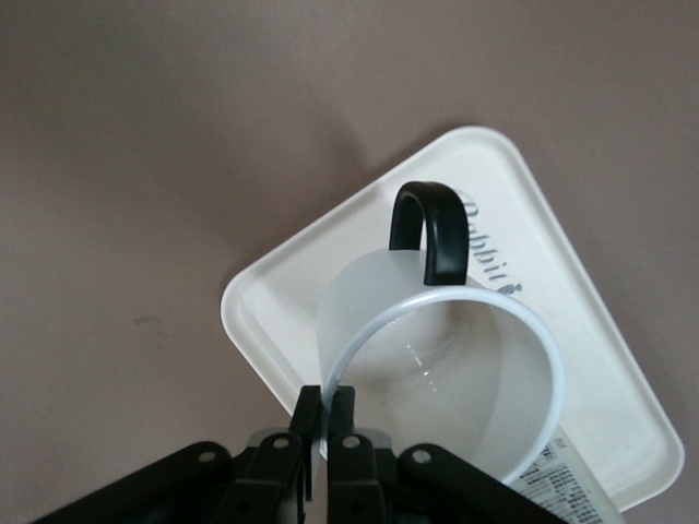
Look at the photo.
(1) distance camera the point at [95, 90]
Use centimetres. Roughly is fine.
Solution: About 26 centimetres.
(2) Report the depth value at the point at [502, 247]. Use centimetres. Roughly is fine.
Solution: About 28 centimetres.
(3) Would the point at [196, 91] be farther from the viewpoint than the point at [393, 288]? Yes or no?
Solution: Yes.
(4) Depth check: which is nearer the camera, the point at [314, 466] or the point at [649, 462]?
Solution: The point at [314, 466].
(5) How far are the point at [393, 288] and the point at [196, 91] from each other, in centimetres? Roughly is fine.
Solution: About 20 centimetres.
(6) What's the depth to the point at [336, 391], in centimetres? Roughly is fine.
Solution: About 15 centimetres.
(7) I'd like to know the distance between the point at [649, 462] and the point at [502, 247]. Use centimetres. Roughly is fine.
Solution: About 21 centimetres.
